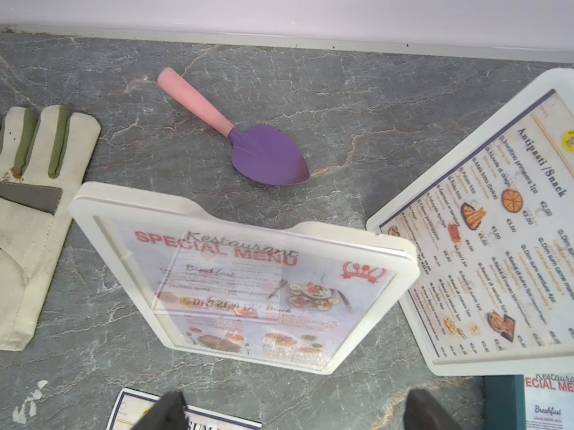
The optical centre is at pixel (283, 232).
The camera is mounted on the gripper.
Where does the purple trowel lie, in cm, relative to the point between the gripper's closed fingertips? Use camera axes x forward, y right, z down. (29.0, -2.5, -13.4)
